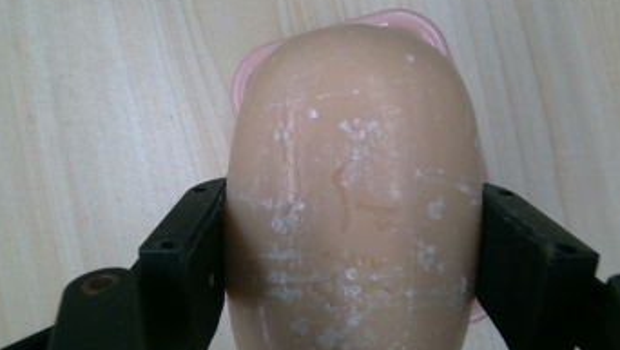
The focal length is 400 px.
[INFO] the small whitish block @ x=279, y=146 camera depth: Not in this picture.
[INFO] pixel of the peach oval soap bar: x=350, y=204
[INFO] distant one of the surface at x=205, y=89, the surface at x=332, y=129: The surface at x=205, y=89.
